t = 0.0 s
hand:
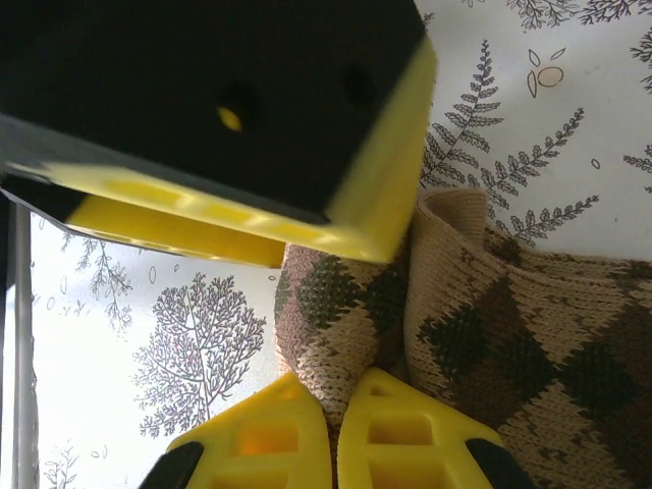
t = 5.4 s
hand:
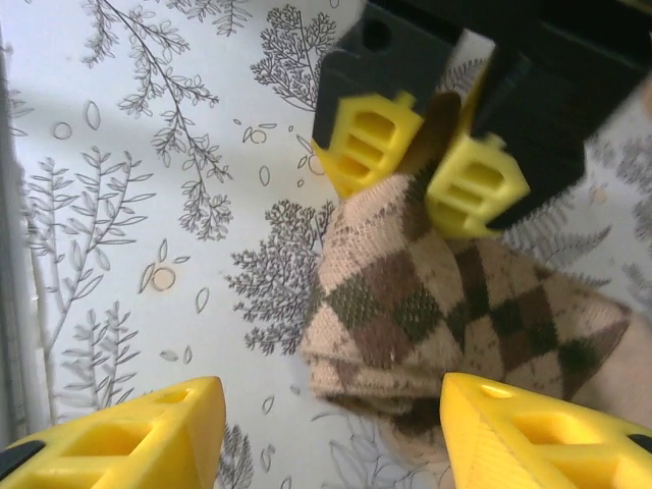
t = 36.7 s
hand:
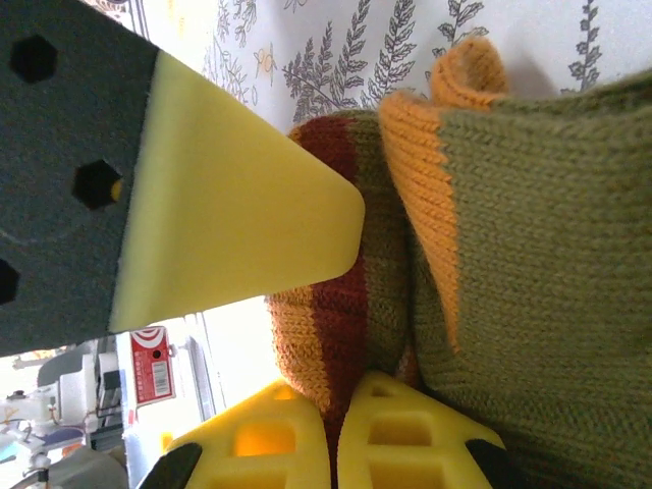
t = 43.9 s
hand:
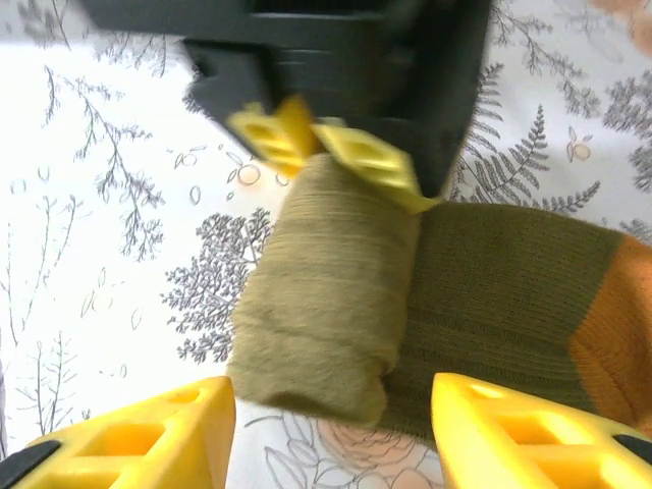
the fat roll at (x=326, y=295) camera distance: 10.1 cm
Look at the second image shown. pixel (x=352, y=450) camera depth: 13.1 cm
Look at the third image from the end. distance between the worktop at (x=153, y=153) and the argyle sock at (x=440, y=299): 11.0 cm
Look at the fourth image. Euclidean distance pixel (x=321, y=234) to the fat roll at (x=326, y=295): 1.6 cm
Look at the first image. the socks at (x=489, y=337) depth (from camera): 8.8 cm
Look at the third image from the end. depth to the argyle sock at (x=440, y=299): 11.2 cm
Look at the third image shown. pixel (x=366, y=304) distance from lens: 8.2 cm
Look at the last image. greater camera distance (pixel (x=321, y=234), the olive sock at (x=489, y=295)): The olive sock at (x=489, y=295)
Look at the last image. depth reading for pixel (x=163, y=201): 15.7 cm
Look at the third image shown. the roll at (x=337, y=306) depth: 8.1 cm
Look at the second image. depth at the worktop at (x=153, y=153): 14.2 cm
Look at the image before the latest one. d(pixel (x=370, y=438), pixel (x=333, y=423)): 0.8 cm
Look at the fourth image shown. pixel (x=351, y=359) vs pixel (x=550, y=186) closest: Pixel (x=351, y=359)
